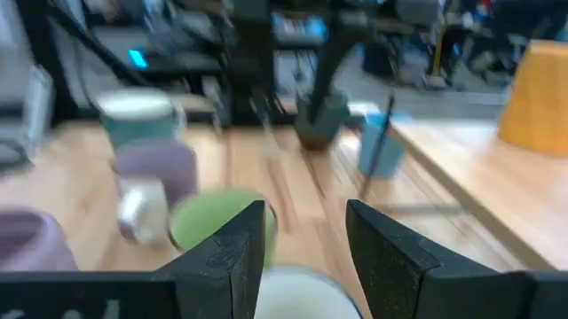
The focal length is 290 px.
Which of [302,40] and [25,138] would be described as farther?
[302,40]

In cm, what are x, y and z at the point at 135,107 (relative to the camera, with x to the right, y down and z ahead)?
(-20.0, -7.3, 39.1)

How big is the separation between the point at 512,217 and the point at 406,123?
17.0 centimetres

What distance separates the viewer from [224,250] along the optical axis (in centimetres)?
6.7

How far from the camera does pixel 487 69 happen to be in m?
4.12

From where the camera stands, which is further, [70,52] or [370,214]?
[70,52]

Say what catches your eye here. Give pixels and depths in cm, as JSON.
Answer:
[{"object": "green mug", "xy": [214, 215], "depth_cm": 27.0}]

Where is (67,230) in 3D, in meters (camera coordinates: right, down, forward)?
(-0.259, 0.084, 0.345)

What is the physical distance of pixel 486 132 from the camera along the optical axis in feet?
1.15

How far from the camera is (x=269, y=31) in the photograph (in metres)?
0.20

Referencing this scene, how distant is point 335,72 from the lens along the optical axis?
218 mm

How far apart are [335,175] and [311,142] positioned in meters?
0.08

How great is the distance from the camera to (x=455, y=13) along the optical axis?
135.52 inches

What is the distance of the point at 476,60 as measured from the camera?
13.620 ft

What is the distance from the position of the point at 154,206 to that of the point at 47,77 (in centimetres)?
43.0

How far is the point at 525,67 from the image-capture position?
0.970 ft

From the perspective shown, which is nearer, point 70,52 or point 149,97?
point 149,97

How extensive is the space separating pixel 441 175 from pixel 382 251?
216 mm
